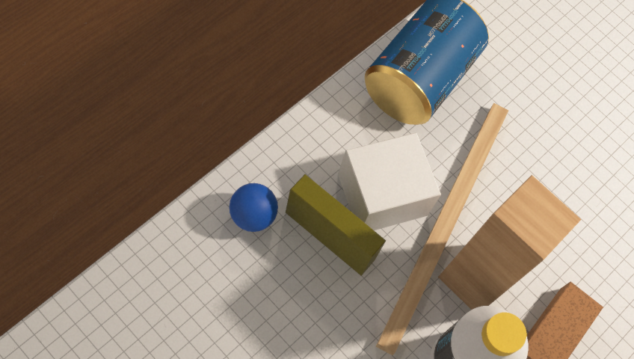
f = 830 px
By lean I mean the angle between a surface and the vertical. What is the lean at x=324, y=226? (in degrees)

0 degrees.

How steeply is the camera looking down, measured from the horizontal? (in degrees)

66 degrees.

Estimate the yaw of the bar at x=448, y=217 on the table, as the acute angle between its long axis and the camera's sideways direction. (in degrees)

63 degrees.

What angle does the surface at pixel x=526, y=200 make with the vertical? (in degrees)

90 degrees.

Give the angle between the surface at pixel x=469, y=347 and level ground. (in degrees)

56 degrees.

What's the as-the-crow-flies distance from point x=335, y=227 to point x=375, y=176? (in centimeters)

6.0 cm.

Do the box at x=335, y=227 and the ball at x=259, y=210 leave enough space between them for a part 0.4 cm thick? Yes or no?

Yes.

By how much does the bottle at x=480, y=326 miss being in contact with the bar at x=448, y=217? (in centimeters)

2.8 cm.

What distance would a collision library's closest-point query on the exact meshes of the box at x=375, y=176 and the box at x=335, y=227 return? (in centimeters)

0.9 cm.

